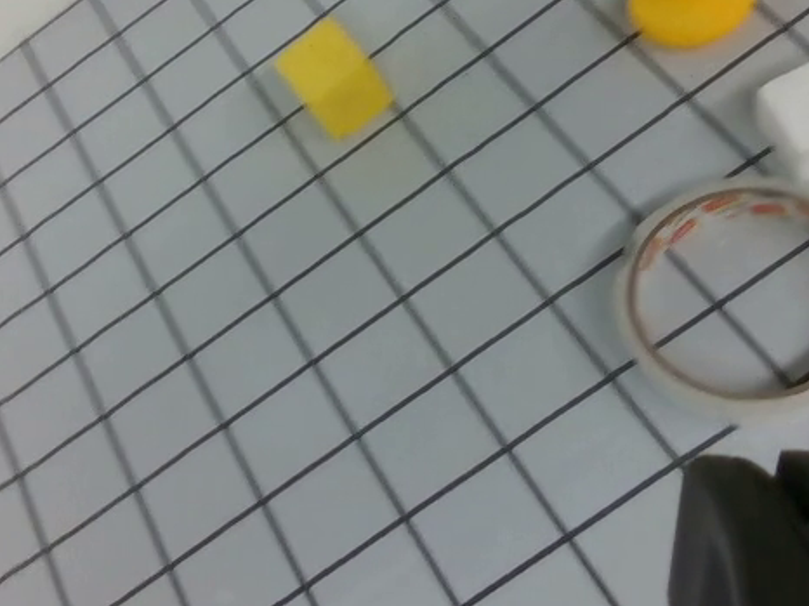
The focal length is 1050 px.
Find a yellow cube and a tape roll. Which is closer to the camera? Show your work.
Yellow cube: pixel (325, 66), depth: about 47.5 cm
Tape roll: pixel (742, 197), depth: about 39.9 cm
Compare the depths: 39.9 < 47.5
Closer: tape roll
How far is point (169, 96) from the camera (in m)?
0.555
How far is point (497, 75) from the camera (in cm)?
48.2
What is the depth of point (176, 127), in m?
0.544
